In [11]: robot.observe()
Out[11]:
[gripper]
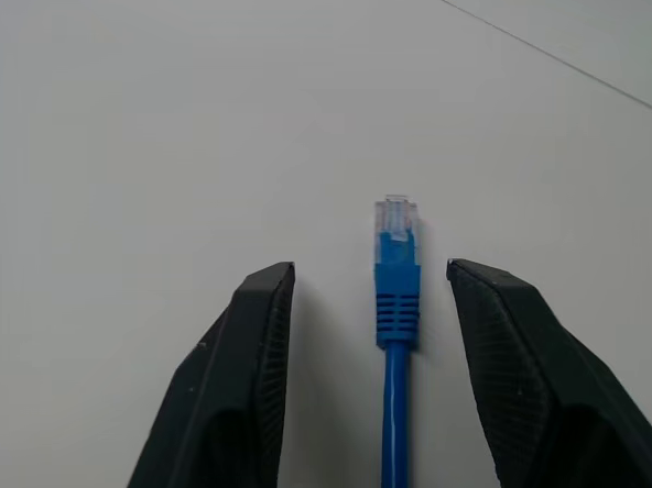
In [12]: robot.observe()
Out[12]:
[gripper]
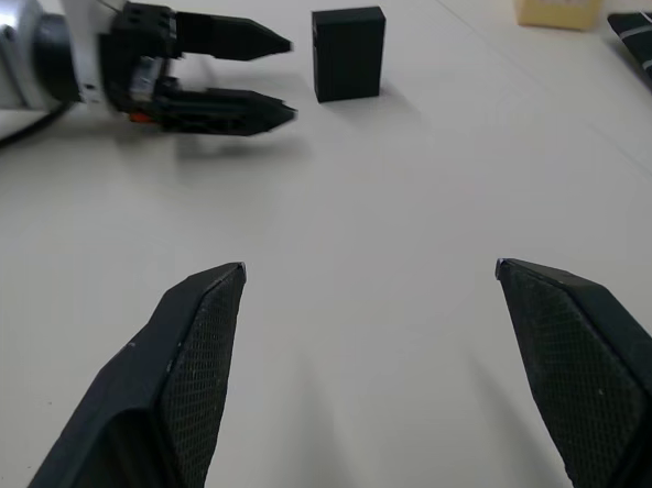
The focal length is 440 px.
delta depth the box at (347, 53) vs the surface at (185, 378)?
0.218 m.
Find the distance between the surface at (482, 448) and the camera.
0.152 m.
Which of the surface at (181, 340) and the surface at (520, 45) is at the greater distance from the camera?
The surface at (520, 45).
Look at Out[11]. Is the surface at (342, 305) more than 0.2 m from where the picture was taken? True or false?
False.
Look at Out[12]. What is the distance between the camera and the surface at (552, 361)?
0.079 m.
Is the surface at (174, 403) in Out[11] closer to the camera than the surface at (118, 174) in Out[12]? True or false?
True.
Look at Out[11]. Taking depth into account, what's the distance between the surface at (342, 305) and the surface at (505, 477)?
0.055 m.
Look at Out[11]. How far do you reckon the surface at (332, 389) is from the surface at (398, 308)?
0.025 m.
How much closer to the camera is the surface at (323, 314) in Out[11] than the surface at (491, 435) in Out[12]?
0.040 m.
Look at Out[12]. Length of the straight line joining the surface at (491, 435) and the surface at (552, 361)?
0.090 m.
